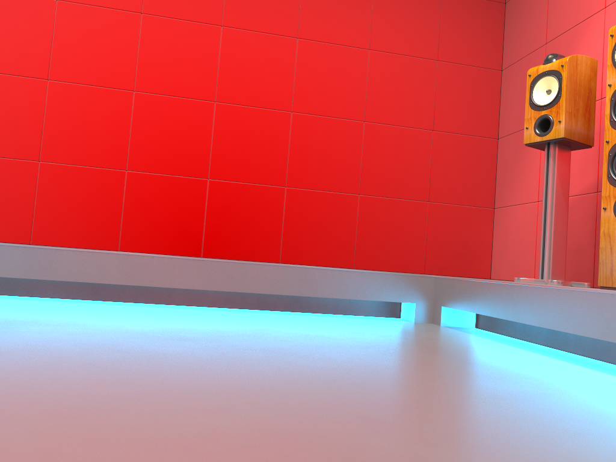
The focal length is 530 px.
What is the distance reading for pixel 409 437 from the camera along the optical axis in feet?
2.80

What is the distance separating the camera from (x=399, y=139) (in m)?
3.66

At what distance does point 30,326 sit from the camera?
5.50 ft

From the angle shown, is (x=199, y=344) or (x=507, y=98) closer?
(x=199, y=344)

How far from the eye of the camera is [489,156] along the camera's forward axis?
3.79 meters

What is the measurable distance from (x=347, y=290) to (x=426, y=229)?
1.19 metres

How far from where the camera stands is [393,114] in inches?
144

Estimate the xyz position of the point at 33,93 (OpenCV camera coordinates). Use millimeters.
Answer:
(-1649, -826, 3204)

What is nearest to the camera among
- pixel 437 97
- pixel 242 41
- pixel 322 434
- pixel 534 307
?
pixel 322 434

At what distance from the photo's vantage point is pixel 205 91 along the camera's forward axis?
341 centimetres

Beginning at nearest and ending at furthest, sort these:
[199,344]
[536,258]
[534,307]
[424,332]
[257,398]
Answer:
[257,398]
[199,344]
[534,307]
[424,332]
[536,258]

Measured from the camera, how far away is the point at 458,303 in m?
2.53

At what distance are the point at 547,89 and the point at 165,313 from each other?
1.99m

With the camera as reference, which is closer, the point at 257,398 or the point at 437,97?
the point at 257,398

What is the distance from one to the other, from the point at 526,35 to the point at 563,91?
146 centimetres

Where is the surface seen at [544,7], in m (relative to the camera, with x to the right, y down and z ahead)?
(1.51, -1.42, 3.40)

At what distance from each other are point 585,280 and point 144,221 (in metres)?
2.55

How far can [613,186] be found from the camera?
76.6 inches

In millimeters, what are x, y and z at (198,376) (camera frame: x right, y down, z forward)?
(-238, 318, 1163)

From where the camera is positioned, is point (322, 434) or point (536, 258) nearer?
point (322, 434)

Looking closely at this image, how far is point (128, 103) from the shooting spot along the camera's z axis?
10.9 feet

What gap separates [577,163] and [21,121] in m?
3.23

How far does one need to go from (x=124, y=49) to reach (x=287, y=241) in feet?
5.16
